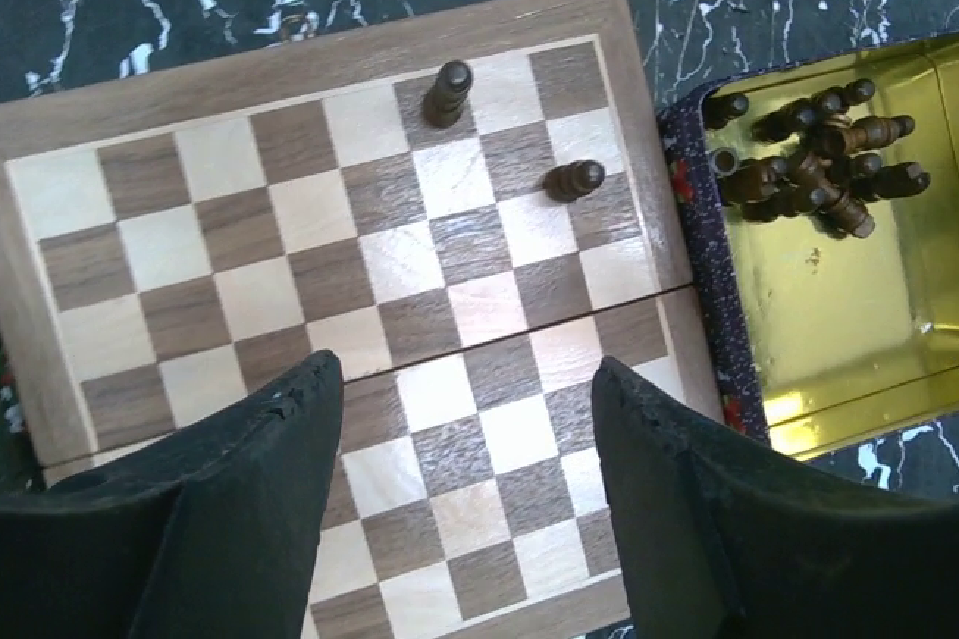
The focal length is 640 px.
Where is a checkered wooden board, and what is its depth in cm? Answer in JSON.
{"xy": [297, 226], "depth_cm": 26.5}
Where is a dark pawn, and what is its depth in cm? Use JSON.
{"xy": [574, 179], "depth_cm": 26.4}
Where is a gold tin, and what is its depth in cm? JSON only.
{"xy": [886, 315], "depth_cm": 33.3}
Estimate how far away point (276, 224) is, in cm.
26.4
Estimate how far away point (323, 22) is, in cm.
28.9
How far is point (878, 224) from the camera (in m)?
0.33
